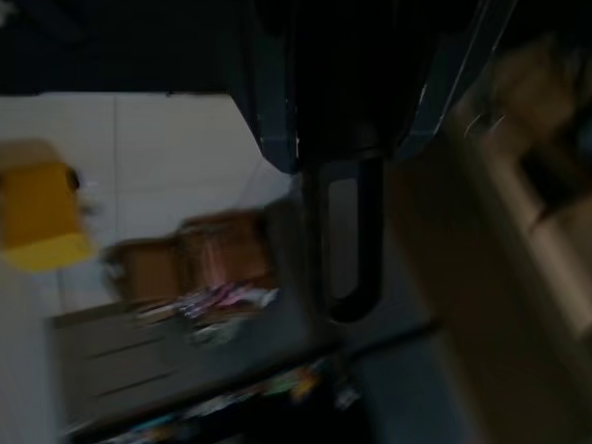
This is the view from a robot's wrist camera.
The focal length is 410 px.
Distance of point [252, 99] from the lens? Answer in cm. ~7.2 cm
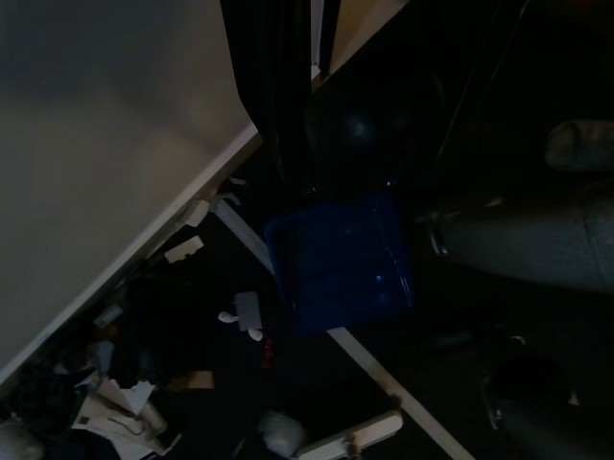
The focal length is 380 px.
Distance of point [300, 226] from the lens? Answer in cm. ~84.9 cm
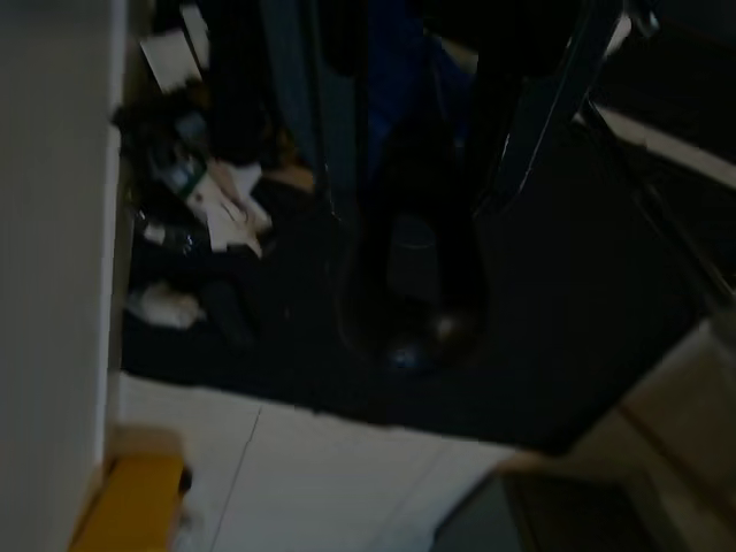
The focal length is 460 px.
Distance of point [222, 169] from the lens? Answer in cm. ~70.2 cm
